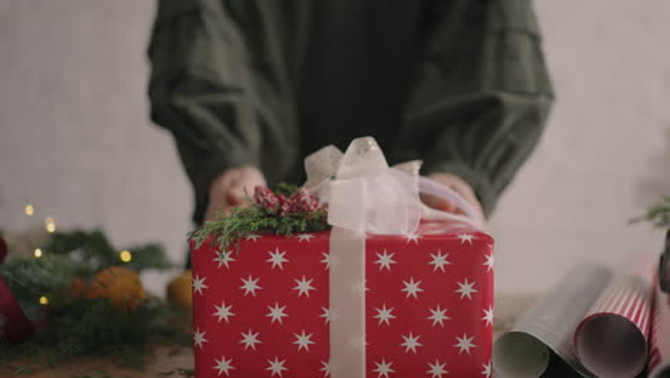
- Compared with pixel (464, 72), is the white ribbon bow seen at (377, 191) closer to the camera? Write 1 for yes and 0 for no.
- 1
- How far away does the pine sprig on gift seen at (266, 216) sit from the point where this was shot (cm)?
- 103.7 centimetres
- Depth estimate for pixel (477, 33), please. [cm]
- 141.1 centimetres
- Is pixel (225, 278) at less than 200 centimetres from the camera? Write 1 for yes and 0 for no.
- 1
